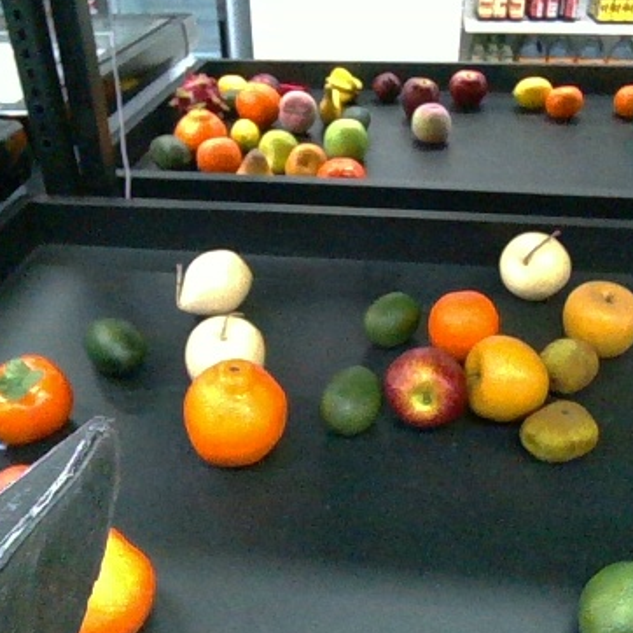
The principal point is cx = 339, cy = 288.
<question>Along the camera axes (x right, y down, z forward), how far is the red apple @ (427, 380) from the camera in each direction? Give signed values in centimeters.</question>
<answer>8.3, 8.7, 66.2</answer>
